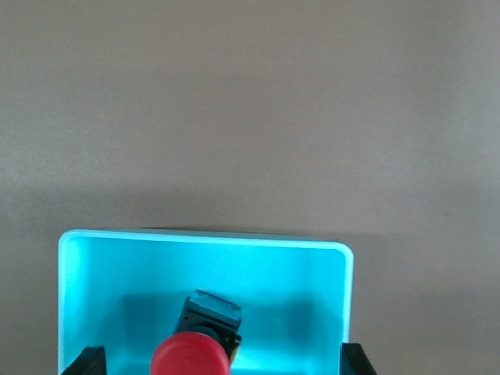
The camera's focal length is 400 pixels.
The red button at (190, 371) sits 3 cm from the gripper's fingertips.
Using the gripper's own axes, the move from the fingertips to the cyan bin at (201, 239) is 1 cm to the left, 4 cm up and 3 cm forward.
